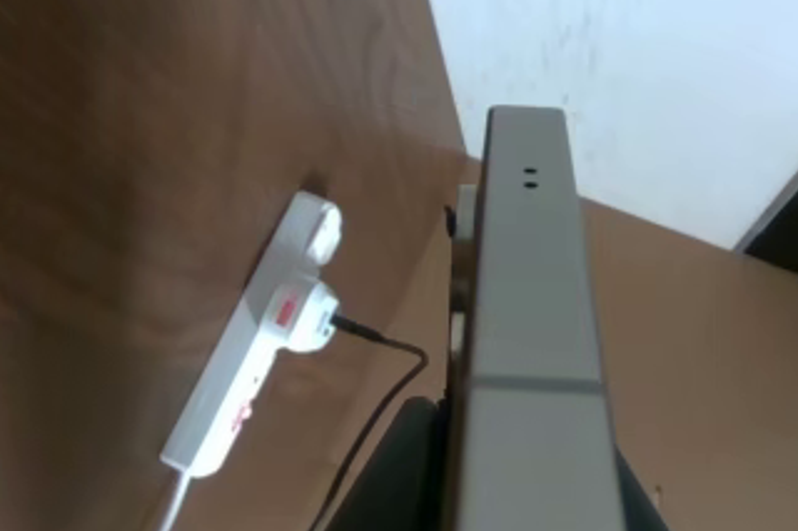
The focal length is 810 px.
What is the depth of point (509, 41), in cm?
73.4
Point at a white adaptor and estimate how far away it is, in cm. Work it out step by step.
Location: (283, 315)
Endpoints: (204, 476), (338, 214)
Size in the image = √((338 − 204)² + (476 − 214)²) = 294 px
True size ≈ 20.4 cm
Distance = focal length × true size ÷ size in the image = 810 × 20.4 ÷ 294 = 56.2 cm
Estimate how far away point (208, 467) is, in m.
0.563
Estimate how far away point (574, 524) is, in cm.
6.5
